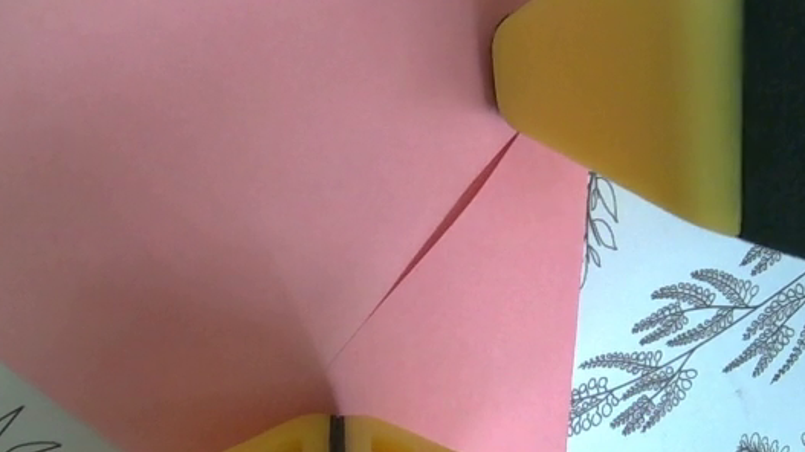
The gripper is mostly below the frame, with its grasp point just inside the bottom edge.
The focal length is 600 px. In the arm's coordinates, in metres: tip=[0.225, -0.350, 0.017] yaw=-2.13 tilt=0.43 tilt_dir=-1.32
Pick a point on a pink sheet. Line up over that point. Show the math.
Pink sheet: at (162, 112)
Spot straight below the gripper: (333, 437)
Gap right in the image ≈ -0.024 m
Gap up in the image ≈ 0.052 m
Image right, in the arm's axes = (cos(yaw), sin(yaw)) = (cos(-2.13), sin(-2.13)) = (-0.531, -0.848)
Image up, in the arm's axes = (-sin(yaw), cos(yaw)) = (0.848, -0.531)
Move = gap right × image right + gap up × image up = -0.024 × (-0.531, -0.848) + 0.052 × (0.848, -0.531) = (0.057, -0.007) m
New position = tip + move = (0.225, -0.350) + (0.057, -0.007) = (0.282, -0.357) m
Length of the move = √(0.057² + (-0.007)²) = 0.057 m
Already lined up (within 0.02 m)? 0.057 ≥ 0.02, so no
